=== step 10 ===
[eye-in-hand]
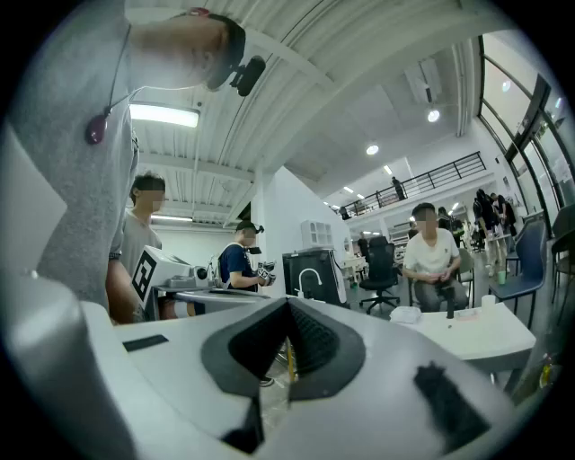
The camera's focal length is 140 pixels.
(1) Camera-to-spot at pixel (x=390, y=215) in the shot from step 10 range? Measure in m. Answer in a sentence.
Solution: It's roughly 5.14 m from the lens.
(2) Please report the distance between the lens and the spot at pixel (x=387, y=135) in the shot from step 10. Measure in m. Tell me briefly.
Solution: Estimated at 4.45 m.
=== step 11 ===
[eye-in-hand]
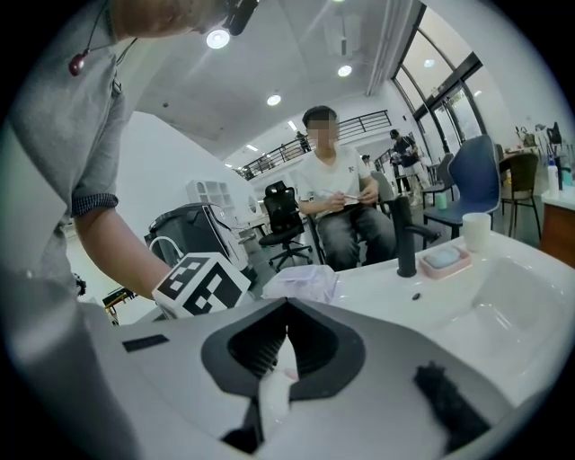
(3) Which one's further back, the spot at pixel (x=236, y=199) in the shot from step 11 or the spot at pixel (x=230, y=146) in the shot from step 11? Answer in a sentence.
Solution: The spot at pixel (x=230, y=146) in the shot from step 11 is further.
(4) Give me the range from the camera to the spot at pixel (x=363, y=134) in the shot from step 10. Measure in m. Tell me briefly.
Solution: Somewhere near 4.59 m.
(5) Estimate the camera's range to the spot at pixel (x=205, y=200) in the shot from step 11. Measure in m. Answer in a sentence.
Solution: The camera is 2.38 m from the spot at pixel (x=205, y=200) in the shot from step 11.
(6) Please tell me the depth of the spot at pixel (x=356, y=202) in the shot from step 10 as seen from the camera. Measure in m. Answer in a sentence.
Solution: I'd say 6.64 m.
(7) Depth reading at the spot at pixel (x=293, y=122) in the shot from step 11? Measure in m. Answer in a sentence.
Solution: It's 5.80 m away.
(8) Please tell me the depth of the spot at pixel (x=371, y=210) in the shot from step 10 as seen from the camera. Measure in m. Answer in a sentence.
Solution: I'd say 5.97 m.
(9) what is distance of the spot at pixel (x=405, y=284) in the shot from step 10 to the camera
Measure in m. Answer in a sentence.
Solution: The spot at pixel (x=405, y=284) in the shot from step 10 sits about 2.47 m away.
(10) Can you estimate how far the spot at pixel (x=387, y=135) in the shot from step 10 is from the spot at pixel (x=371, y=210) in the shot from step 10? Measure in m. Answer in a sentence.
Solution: It comes to 3.58 m.
